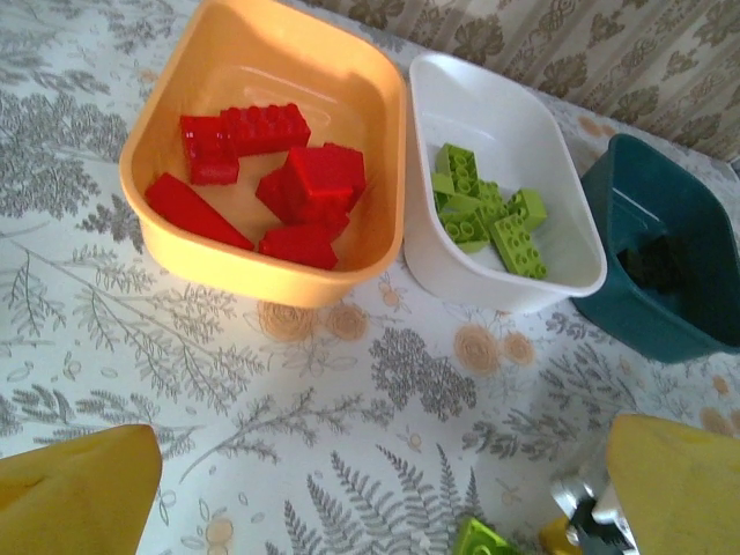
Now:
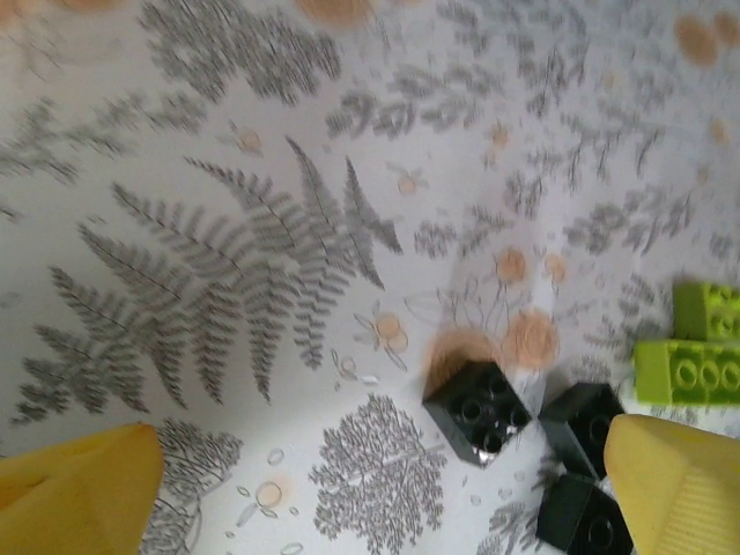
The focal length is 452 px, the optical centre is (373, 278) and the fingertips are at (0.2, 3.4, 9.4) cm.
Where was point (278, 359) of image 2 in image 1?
out of view
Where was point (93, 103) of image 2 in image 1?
[334, 395]
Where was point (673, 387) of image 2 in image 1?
out of view
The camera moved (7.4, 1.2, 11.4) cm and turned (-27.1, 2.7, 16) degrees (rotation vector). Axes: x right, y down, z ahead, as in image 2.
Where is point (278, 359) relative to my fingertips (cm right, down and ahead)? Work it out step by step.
Same point in image 1: out of view, so can't triangulate
Estimated depth ≈ 18.0 cm
Right of the camera = (x - centre x) * depth / focal length = (278 - 373) * 18.0 / 452 = -3.8 cm
Down from the camera = (y - centre y) * depth / focal length = (359 - 278) * 18.0 / 452 = 3.2 cm
From the fingertips = (right, down, depth) - fingertips = (-3.8, 3.2, 18.0) - (0.2, 3.4, 9.4) = (-4.0, -0.2, 8.6) cm
Between the fingers? no
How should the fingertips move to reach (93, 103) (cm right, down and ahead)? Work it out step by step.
Same point in image 1: (334, 395)
Lens distortion: small
With the camera's turn undone = (334, 395) rotated by (27.1, -2.7, -16) degrees = (316, 189)
Parallax in x = 316 - 93 = 223 px
Pixels from centre = 316 - 373 = -57 px
Depth = (focal length * move right - pixels from centre * move ahead) / parallax = (452 * 7.4 - (-57) * 11.4) / 223 = (3344.8 - (-649.8)) / 223 = 3994.6 / 223 = 17.9 cm
Right of the camera ≈ -11.3 cm
Down from the camera ≈ -7.0 cm
From the fingertips = (right, down, depth) - fingertips = (-11.3, -7.0, 17.9) - (0.2, 3.4, 9.4) = (-11.5, -10.4, 8.5) cm
Between the fingers? no
